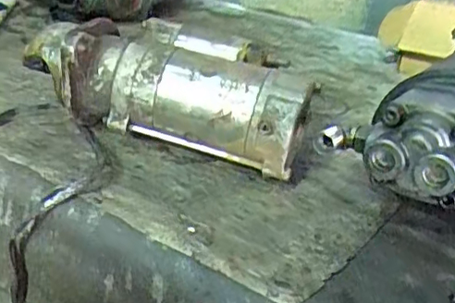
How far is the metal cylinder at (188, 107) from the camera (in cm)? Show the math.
Opposite edges: (29, 43), (305, 125)
Physical span ≈ 25.9 cm
Span in pixels = sqrt((305 - 29)^2 + (125 - 43)^2) = 288 px
Focal length ≈ 560 px
Depth = focal length * physical span / span in pixels = 560 * 25.9 / 288 = 50.4 cm
